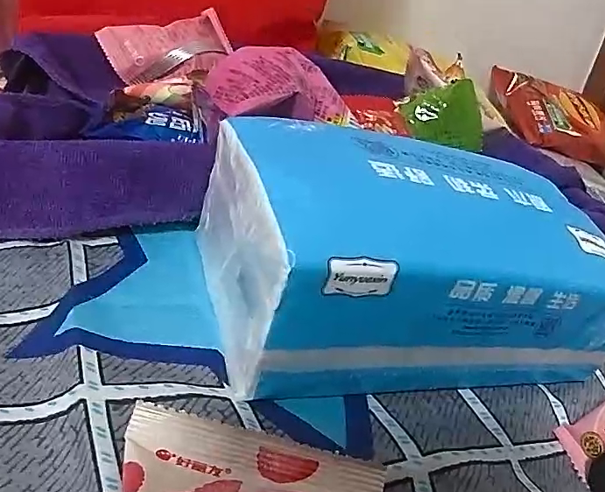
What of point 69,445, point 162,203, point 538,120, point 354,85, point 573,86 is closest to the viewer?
point 69,445

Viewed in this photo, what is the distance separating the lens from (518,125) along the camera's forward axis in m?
0.555

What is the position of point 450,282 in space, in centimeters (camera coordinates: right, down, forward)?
(4.0, 0.8, 14.1)

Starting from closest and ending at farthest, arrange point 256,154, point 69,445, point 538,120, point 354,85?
point 69,445 → point 256,154 → point 354,85 → point 538,120

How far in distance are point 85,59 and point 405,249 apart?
0.954 feet

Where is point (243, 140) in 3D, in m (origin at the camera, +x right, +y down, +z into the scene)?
(-0.017, -0.034, 0.168)

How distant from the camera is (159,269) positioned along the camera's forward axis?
0.627ft

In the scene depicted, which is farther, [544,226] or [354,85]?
[354,85]

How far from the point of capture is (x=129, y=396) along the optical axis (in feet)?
0.457

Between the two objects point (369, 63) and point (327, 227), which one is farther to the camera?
point (369, 63)

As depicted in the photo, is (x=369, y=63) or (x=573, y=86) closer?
(x=369, y=63)

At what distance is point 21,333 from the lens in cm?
15.0

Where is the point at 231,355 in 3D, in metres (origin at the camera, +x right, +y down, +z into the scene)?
(-0.021, 0.033, 0.158)

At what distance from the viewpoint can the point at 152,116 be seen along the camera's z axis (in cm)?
25.8

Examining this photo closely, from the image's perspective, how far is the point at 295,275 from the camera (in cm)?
12.4

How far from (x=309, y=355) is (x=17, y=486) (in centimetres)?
8.4

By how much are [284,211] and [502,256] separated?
66mm

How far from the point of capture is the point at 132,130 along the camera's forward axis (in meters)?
0.252

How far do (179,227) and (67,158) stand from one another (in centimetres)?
5.4

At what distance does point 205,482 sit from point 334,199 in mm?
80

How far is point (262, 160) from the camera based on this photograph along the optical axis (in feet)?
0.510

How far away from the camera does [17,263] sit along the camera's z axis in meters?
0.172

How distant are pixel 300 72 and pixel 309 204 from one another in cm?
10.8
